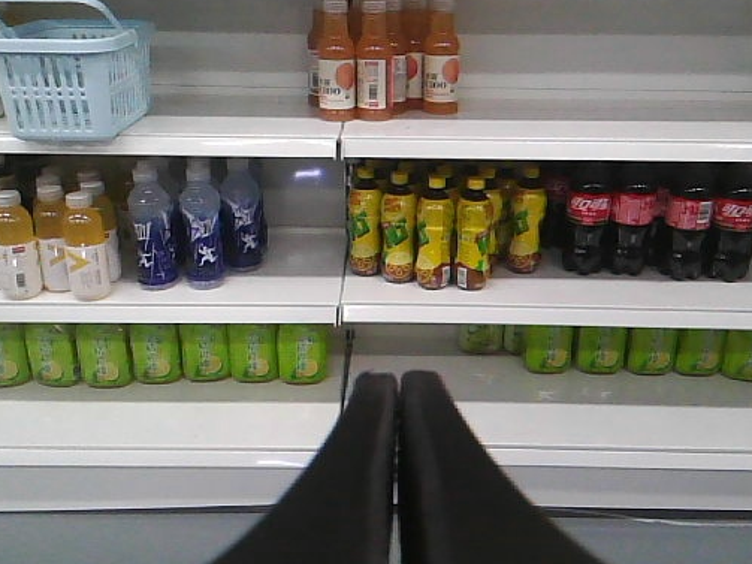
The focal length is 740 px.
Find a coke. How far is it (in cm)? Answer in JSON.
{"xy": [588, 201], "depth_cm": 135.3}
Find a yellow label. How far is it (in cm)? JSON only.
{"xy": [476, 216], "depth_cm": 128.5}
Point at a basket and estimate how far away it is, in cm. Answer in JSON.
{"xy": [74, 81], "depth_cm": 107.6}
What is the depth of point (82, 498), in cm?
136.4
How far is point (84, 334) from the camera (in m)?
1.440
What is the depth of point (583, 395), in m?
1.472
